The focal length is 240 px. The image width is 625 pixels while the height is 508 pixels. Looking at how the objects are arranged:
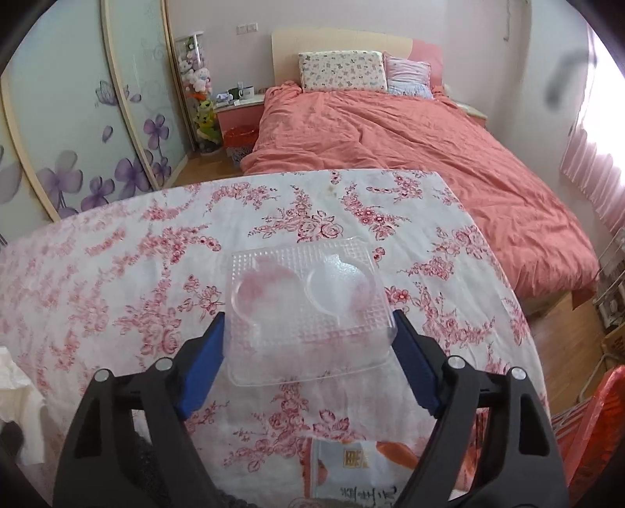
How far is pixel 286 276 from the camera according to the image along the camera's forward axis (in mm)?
118

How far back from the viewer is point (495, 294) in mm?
141

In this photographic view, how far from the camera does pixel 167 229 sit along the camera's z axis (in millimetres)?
199

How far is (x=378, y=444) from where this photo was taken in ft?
0.292

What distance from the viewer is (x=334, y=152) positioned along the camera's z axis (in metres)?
0.794

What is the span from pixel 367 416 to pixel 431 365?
54mm

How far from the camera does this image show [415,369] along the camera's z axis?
0.263 feet

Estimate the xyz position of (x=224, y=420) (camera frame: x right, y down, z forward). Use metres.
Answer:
(-0.046, 0.088, 0.100)

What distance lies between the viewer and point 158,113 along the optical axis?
4.457 ft

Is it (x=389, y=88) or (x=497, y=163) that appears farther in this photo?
(x=389, y=88)

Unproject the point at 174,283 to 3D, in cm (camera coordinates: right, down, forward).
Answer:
(-10.3, 2.1, 15.9)

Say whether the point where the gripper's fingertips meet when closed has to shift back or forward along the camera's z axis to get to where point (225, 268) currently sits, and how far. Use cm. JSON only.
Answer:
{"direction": "forward", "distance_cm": 3.8}

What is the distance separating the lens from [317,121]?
3.443ft

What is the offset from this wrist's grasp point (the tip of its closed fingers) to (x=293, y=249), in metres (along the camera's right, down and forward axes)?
(-0.011, -0.040, 0.000)

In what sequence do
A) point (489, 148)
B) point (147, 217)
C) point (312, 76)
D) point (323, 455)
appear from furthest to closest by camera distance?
point (312, 76)
point (489, 148)
point (147, 217)
point (323, 455)

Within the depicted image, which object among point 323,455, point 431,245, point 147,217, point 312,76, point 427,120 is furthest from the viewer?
point 312,76

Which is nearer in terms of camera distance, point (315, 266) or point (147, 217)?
point (315, 266)

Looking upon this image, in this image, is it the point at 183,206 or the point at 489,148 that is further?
the point at 489,148

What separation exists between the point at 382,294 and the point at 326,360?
0.041 metres

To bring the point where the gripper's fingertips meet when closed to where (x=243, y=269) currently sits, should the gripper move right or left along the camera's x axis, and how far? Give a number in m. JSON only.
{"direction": "left", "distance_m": 0.036}

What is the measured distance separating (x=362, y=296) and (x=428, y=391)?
0.054 meters

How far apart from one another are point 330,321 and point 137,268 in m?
0.175

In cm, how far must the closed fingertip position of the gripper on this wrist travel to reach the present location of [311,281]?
2.7

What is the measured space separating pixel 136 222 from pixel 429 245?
0.952ft

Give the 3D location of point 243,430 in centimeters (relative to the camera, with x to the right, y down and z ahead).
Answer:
(-3.5, 9.1, 9.8)

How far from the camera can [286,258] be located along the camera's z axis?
12.5 cm

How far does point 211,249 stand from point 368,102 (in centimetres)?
156.6
